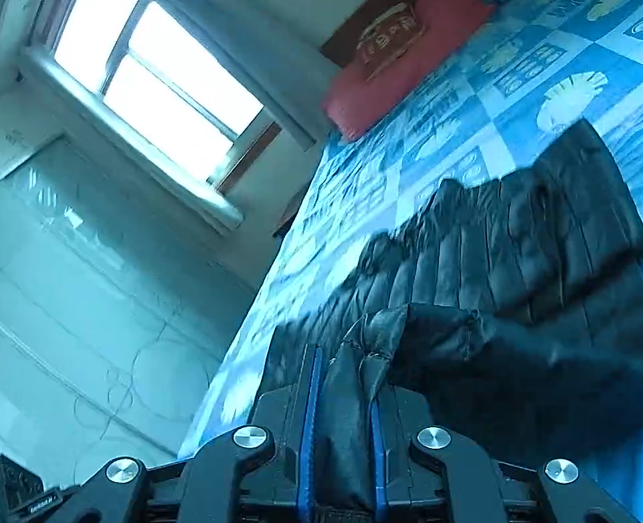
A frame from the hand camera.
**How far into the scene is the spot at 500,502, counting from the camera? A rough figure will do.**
6 cm

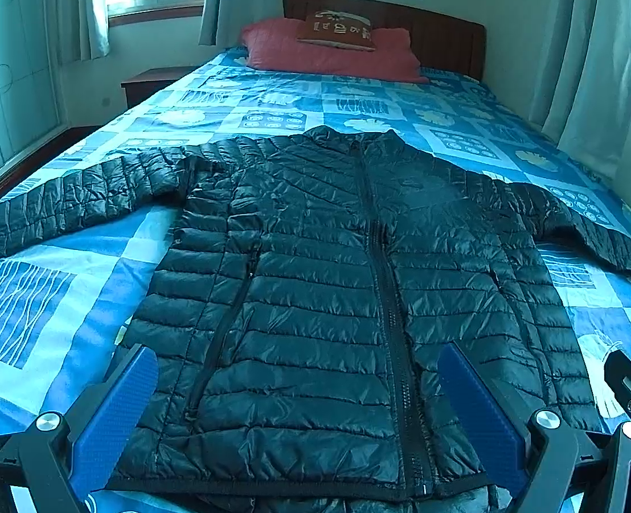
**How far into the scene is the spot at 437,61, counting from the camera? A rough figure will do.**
165 cm

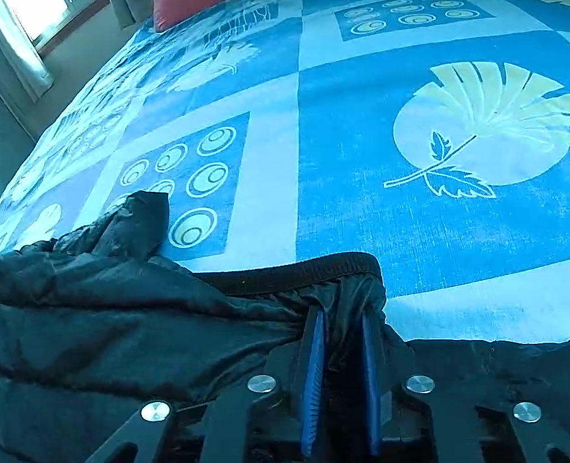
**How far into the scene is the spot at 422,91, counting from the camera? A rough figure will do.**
21 cm

